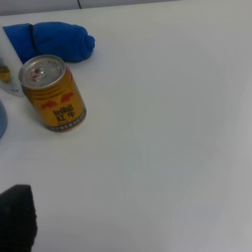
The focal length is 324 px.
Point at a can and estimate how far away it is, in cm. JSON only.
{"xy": [53, 93], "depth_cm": 41.3}
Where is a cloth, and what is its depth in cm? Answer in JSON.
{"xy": [52, 39], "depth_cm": 51.5}
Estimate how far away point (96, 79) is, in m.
0.535
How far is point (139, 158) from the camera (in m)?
0.439
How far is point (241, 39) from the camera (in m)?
0.586
